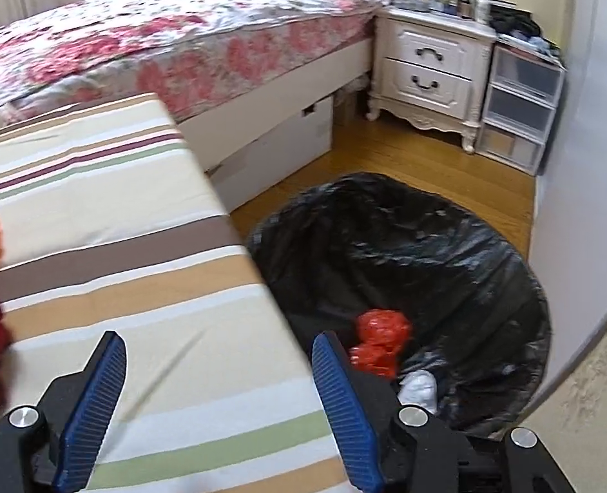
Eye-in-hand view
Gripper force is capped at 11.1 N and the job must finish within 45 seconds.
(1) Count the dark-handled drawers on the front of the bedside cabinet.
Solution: two
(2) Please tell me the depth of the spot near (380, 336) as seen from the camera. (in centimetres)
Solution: Approximately 35.8 centimetres.
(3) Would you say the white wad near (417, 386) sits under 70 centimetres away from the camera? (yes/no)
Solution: Yes.
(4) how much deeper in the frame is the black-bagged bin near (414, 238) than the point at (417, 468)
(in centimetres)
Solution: Approximately 34.2 centimetres.
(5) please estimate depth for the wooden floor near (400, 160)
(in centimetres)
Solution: Approximately 158.1 centimetres.
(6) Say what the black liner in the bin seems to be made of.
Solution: It seems to be made of thin, shiny plastic.
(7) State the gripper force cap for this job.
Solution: 11.1 N
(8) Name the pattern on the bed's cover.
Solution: pink and red floral
